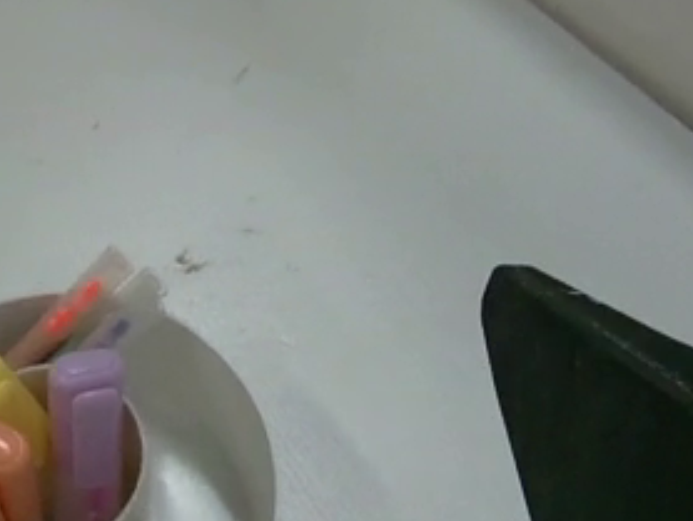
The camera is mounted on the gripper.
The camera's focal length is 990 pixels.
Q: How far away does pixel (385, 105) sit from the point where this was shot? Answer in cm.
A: 56 cm
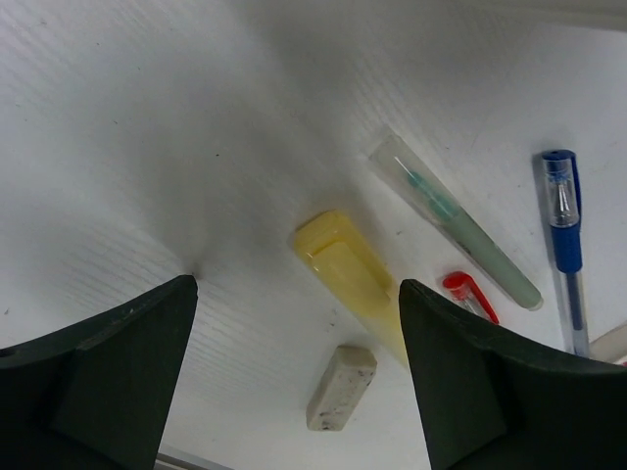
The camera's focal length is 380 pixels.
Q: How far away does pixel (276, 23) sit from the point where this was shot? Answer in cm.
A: 11 cm
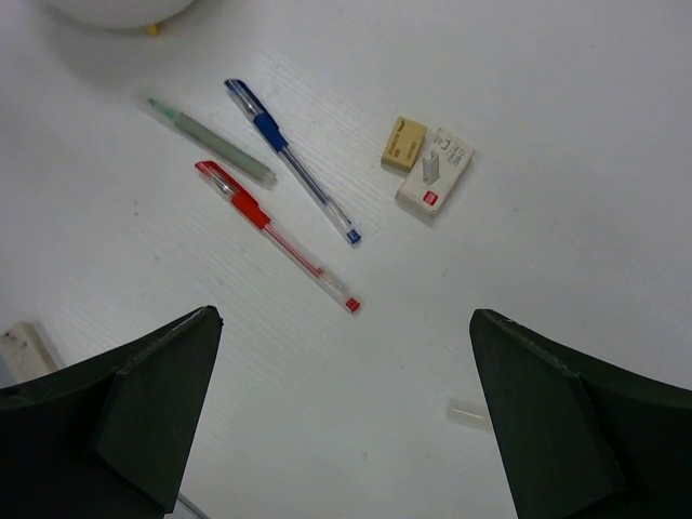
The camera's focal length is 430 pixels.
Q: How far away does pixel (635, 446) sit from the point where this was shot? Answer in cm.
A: 6 cm
